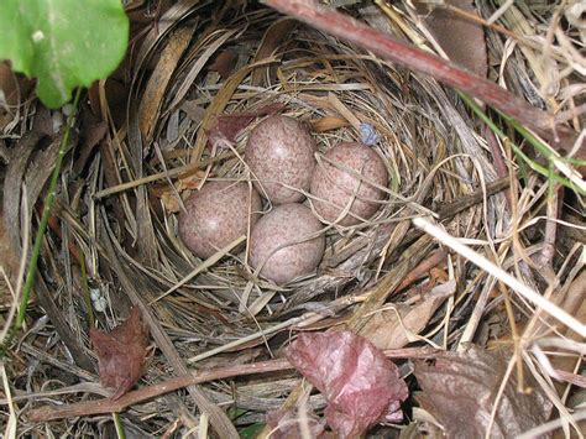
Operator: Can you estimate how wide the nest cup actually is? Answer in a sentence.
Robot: I'd estimate 8.4 cm.
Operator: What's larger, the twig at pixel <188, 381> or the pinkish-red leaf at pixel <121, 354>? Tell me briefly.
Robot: In real life, the twig.
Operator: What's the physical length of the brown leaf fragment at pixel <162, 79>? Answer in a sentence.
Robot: It's 2.8 cm long.
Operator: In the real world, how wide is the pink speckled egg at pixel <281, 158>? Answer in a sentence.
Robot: I'd put it at 1.9 cm.
